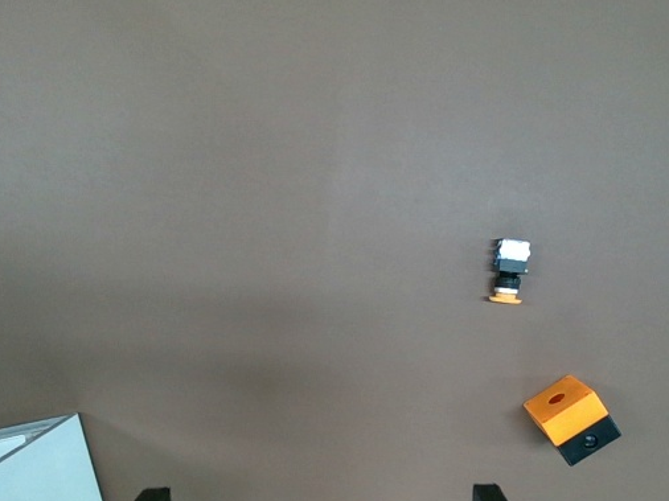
Input: please estimate depth for the orange block
Round it. Spell it out.
Output: Fifty-nine centimetres
Input: will need to grip the orange block, how wide is it
Round it. Spell it out.
Output: Seven centimetres
